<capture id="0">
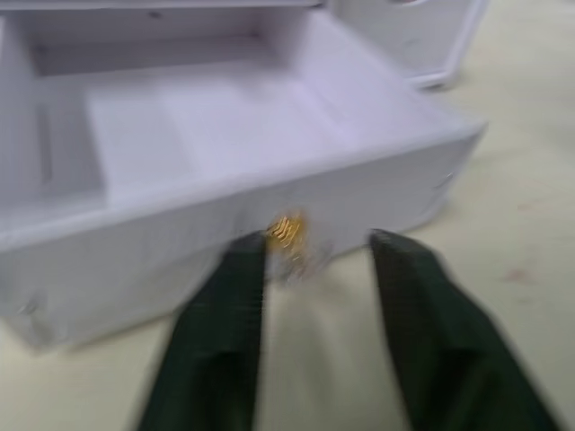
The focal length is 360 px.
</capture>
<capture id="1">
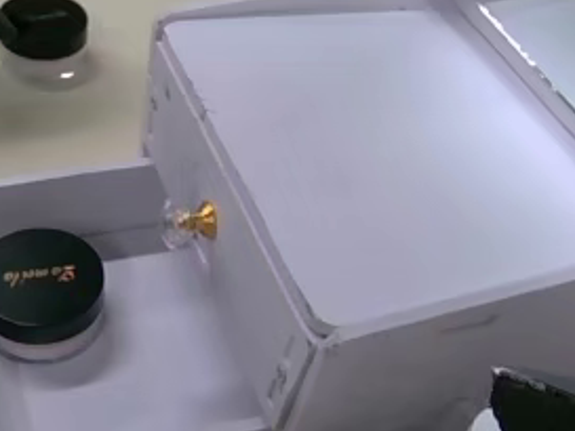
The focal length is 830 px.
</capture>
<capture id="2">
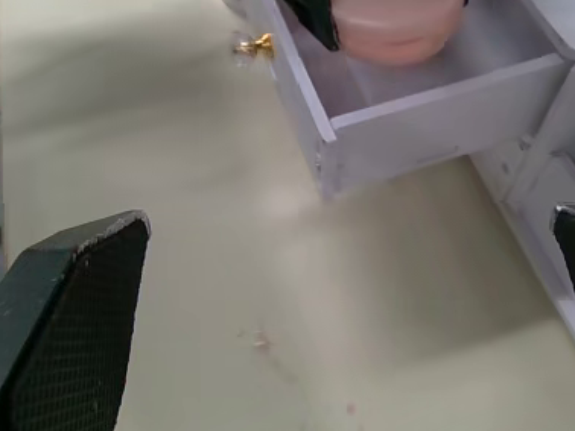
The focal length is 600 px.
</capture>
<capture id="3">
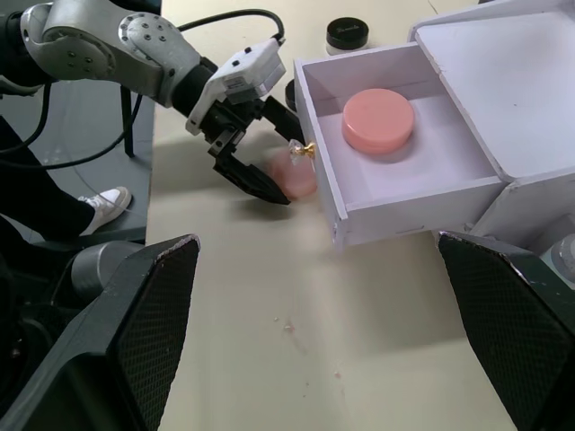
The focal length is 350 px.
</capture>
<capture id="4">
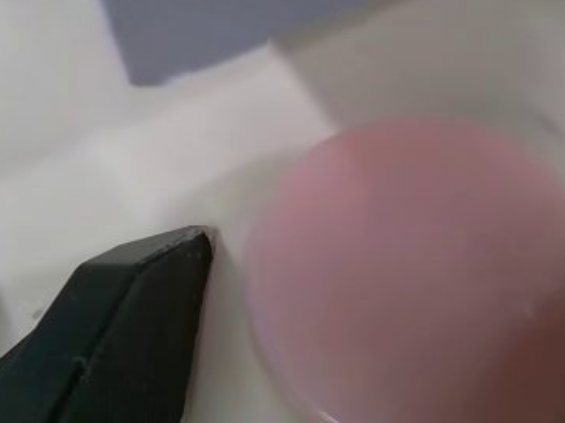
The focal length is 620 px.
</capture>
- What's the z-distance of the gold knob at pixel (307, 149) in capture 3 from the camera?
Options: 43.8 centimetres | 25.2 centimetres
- 25.2 centimetres
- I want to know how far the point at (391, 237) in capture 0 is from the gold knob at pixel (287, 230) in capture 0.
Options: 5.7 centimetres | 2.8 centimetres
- 2.8 centimetres
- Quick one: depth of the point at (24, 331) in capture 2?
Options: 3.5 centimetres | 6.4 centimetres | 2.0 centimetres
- 6.4 centimetres
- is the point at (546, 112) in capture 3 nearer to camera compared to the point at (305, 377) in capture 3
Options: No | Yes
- Yes
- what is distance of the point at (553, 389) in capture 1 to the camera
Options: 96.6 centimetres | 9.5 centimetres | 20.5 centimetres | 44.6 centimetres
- 9.5 centimetres
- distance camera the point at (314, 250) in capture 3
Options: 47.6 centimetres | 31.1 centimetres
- 31.1 centimetres
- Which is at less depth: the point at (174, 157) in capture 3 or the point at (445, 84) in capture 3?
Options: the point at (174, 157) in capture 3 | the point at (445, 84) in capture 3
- the point at (445, 84) in capture 3
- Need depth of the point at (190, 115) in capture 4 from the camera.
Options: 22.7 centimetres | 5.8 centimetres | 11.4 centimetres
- 11.4 centimetres
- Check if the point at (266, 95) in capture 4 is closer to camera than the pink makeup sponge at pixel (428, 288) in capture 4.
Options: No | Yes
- No
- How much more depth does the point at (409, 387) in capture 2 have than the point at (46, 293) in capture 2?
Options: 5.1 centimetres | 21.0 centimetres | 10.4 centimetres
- 21.0 centimetres
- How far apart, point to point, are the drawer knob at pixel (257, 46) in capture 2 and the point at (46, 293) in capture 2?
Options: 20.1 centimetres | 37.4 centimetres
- 20.1 centimetres
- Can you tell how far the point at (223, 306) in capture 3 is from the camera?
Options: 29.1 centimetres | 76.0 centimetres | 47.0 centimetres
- 29.1 centimetres
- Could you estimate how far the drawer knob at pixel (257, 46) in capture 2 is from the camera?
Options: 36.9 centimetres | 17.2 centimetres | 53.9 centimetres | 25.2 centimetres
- 25.2 centimetres
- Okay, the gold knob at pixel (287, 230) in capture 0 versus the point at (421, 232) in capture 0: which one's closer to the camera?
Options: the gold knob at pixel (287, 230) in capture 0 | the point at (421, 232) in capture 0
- the gold knob at pixel (287, 230) in capture 0
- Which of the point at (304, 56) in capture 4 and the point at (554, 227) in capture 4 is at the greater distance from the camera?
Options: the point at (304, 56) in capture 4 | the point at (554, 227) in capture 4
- the point at (304, 56) in capture 4
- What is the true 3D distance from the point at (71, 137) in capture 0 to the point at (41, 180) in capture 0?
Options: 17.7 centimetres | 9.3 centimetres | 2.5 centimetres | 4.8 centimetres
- 2.5 centimetres
